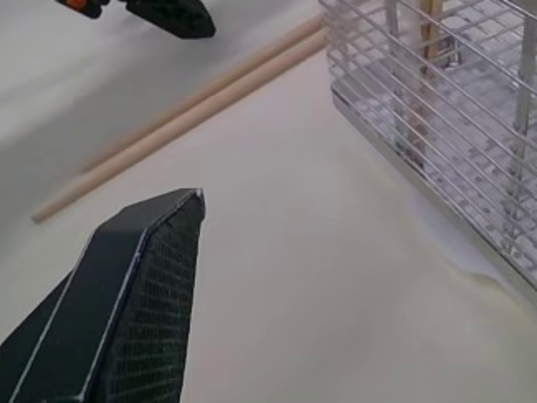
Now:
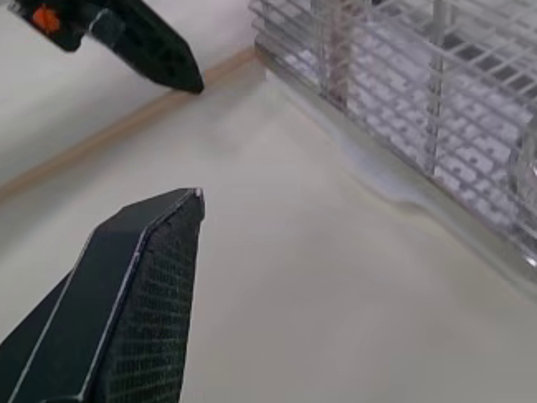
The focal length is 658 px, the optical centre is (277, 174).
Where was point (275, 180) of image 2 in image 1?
[341, 241]
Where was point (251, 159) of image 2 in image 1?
[319, 215]
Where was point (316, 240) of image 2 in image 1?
[378, 313]
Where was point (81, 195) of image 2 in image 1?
hidden
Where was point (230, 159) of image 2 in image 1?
[297, 213]
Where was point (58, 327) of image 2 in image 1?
on the gripper
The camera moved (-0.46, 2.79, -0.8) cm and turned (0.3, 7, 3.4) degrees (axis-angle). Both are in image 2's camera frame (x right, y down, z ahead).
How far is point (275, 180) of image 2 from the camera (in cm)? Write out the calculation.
Match in image 1: (341, 241)
Lens distortion: small
Corrected for the turn = (341, 241) rotated by (-0.3, -7, -3.4) degrees = (264, 243)
Disparity in y = 243 - 180 = 63 px
Pixels from centre = 243 - 174 = 69 px
Depth = (focal length · move down - pixels from centre · move ahead) / disparity = (658 · 2.79 - 69 · (-0.8)) / 63 = (1835.82 - (-55.2)) / 63 = 1891.02 / 63 = 30.0 cm
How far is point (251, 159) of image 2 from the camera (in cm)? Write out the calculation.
Match in image 1: (319, 215)
Lens distortion: small
Corrected for the turn = (319, 215) rotated by (-0.3, -7, -3.4) degrees = (241, 218)
Disparity in y = 218 - 159 = 59 px
Pixels from centre = 218 - 174 = 44 px
Depth = (focal length · move down - pixels from centre · move ahead) / disparity = (658 · 2.79 - 44 · (-0.8)) / 59 = (1835.82 - (-35.2)) / 59 = 1871.02 / 59 = 31.7 cm
